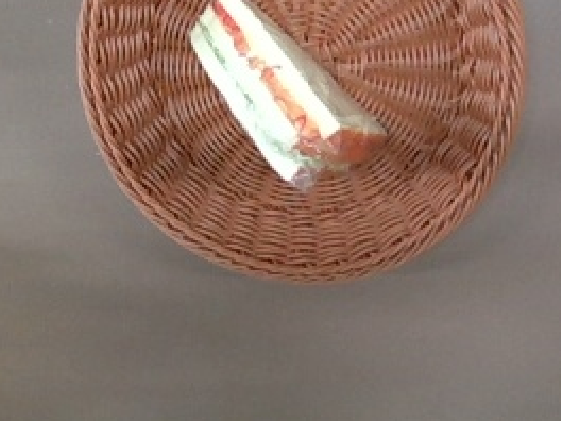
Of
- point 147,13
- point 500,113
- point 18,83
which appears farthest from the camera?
point 18,83

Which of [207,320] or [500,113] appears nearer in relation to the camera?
[500,113]

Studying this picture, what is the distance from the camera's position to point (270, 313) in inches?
25.72

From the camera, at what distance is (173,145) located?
60.7cm

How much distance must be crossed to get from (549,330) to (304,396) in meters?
0.202

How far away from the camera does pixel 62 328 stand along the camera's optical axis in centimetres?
68.1

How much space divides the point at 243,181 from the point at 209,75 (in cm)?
8.1

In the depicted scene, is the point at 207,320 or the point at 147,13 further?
the point at 207,320

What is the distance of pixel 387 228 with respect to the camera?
1.908 feet

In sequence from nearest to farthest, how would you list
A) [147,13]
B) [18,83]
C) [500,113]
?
[500,113]
[147,13]
[18,83]

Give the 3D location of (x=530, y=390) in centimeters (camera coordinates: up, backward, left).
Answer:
(-14.4, -64.2, -20.0)

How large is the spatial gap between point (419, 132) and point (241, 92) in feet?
0.452

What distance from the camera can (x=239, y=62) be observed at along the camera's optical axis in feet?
1.723

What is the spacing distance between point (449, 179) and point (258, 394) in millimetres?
243

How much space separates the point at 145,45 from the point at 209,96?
0.055 m

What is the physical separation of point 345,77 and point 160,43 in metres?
0.131

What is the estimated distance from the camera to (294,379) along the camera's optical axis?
66.7cm

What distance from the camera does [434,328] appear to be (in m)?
0.638

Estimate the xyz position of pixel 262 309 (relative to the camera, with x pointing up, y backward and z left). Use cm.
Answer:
(-7.7, -65.3, 1.2)

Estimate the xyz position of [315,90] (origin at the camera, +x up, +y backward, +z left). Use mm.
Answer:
(72, -492, -22)

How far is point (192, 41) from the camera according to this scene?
0.566 metres

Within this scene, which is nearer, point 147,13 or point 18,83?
point 147,13

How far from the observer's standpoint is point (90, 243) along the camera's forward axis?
0.656 meters
